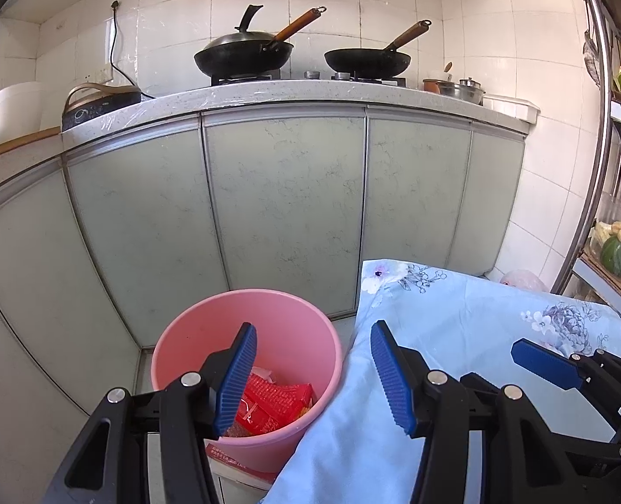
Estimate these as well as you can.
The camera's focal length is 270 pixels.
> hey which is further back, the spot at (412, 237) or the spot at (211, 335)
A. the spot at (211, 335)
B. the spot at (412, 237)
B
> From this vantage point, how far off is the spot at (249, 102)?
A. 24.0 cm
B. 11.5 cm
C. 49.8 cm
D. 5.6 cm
C
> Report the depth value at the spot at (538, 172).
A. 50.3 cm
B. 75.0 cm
B
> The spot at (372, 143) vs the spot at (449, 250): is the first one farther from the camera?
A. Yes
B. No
B
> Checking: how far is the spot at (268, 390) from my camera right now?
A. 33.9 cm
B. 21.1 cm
A
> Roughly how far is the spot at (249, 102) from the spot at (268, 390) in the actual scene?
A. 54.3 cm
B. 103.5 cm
A
